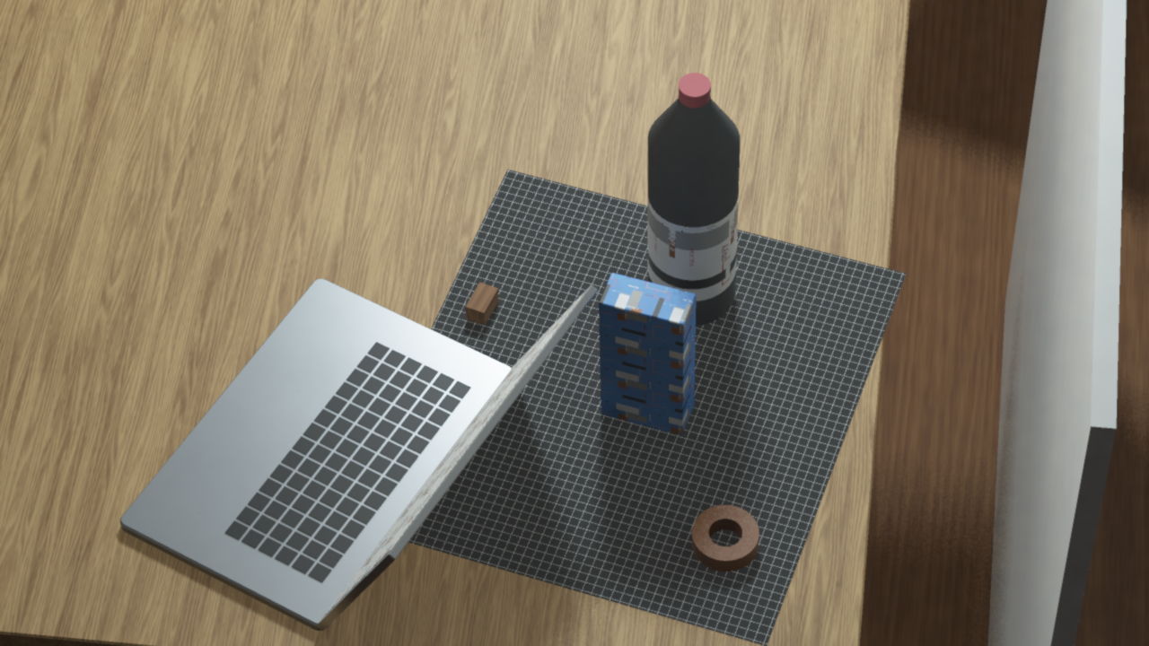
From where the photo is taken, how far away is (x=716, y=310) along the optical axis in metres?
3.248

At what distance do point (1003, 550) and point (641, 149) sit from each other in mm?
749

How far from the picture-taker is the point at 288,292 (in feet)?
10.800

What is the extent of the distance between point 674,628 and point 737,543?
0.103 m

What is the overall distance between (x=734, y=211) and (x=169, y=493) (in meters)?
0.607

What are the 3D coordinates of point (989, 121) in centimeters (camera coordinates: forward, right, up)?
(451.3, 57.3, 27.8)

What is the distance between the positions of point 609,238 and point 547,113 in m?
0.182

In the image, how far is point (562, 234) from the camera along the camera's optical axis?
3.330 metres

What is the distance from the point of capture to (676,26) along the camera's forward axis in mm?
3503

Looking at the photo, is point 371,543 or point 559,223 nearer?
point 371,543

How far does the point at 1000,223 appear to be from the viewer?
4.401m

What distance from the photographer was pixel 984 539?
4092 millimetres

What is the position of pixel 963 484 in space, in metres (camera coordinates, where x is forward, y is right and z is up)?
(4.144, 0.493, -0.204)

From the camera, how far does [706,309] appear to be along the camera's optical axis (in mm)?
3239

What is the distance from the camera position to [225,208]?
11.023 feet

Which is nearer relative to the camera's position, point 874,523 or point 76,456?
point 76,456

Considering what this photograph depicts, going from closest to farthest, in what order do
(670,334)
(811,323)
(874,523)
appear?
(670,334)
(811,323)
(874,523)
